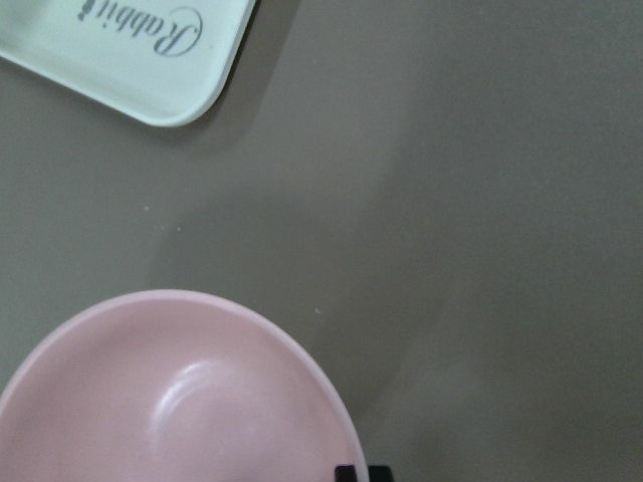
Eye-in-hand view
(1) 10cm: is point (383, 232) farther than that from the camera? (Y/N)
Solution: Y.
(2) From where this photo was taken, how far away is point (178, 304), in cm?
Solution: 17.7cm.
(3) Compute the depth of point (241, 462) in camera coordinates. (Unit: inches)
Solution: 7.5in.
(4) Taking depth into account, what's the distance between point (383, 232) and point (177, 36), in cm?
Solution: 15.2cm.
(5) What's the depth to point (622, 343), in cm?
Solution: 17.5cm.
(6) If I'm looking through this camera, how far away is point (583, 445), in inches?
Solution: 7.1in.
